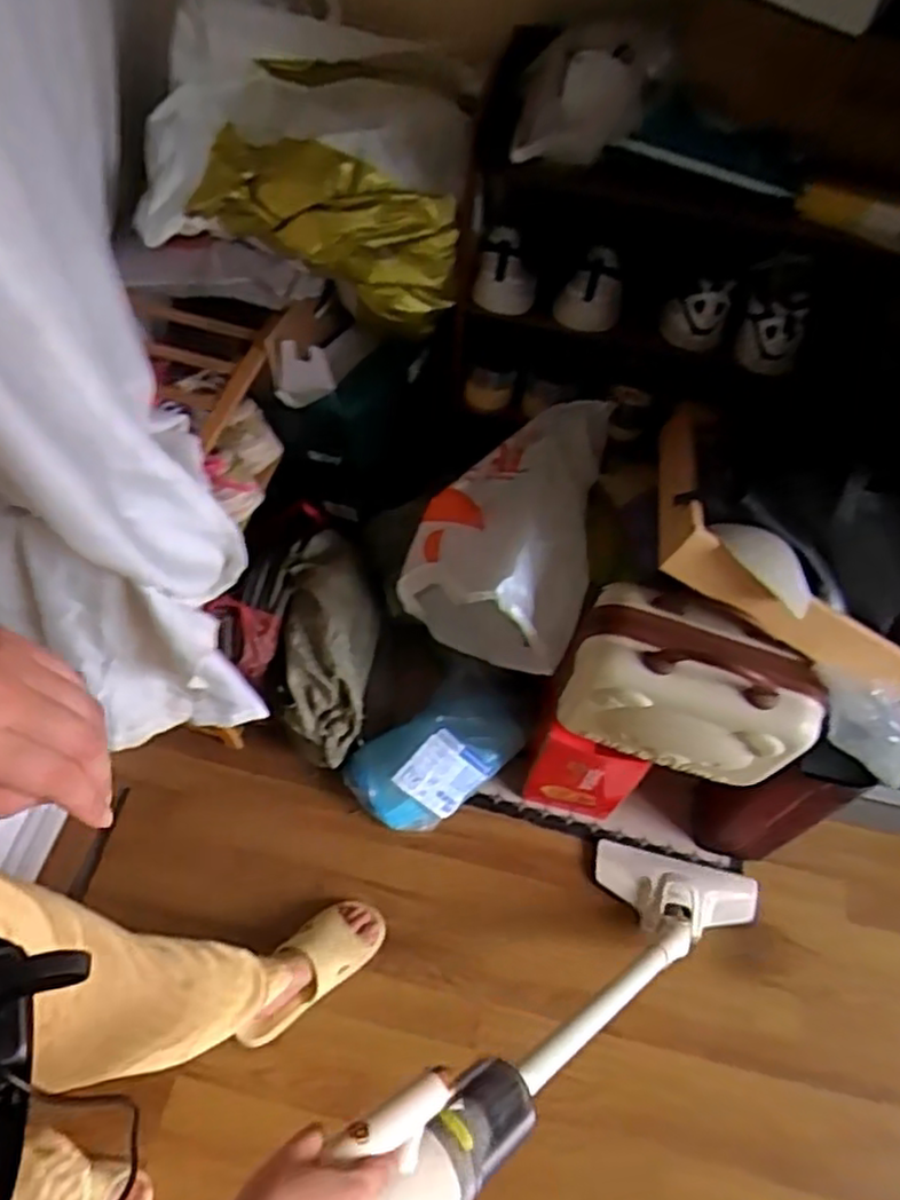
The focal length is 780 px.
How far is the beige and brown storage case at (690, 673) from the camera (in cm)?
101.0
